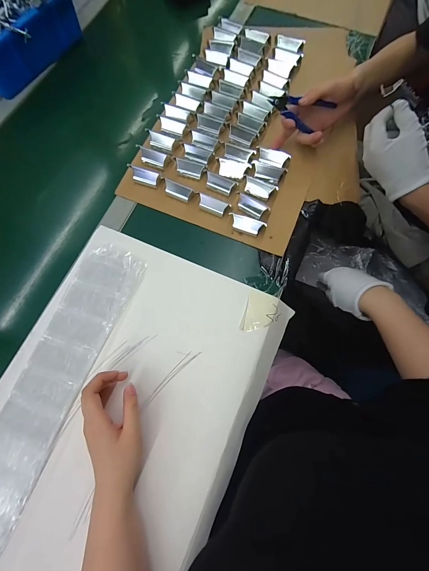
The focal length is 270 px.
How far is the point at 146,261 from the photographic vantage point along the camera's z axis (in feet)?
1.460

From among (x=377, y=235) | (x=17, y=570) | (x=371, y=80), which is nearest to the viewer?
(x=17, y=570)

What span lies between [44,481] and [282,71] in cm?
85.4

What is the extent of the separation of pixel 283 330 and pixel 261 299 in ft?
0.225

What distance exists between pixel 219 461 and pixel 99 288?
0.309 meters

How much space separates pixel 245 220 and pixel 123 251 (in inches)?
8.34

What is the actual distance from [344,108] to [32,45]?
2.106 ft

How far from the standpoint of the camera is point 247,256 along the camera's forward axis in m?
0.458

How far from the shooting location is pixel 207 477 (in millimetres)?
367

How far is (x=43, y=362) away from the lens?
38.1 centimetres

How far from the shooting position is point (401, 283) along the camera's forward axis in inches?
24.19

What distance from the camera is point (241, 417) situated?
39.5 centimetres

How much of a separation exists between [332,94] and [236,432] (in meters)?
0.574

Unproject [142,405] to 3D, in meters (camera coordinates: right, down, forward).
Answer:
(-0.105, 0.174, 0.383)

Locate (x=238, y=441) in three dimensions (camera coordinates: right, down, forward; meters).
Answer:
(0.036, 0.231, 0.394)

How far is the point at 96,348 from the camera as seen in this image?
396 millimetres

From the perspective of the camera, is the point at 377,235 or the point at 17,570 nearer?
the point at 17,570

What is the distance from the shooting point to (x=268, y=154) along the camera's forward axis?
492mm

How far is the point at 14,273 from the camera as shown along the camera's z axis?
0.730 meters

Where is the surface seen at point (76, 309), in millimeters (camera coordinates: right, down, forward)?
(-209, 37, 403)

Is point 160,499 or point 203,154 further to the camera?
point 203,154

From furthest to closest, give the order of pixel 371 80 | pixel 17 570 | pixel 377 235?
pixel 377 235 → pixel 371 80 → pixel 17 570

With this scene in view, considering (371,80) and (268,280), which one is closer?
(268,280)
